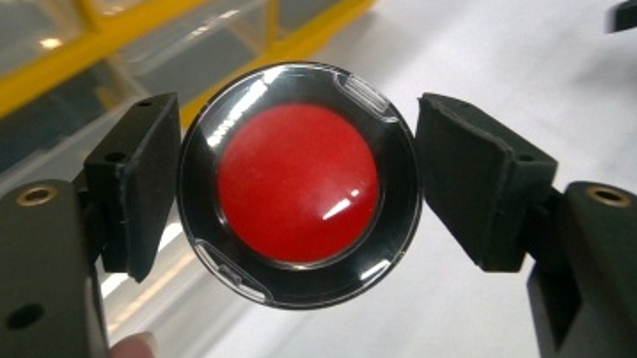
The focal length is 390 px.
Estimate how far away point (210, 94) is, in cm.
29.7
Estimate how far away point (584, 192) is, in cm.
7.0
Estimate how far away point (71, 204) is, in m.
0.07
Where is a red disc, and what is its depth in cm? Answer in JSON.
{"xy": [298, 185], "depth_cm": 8.9}
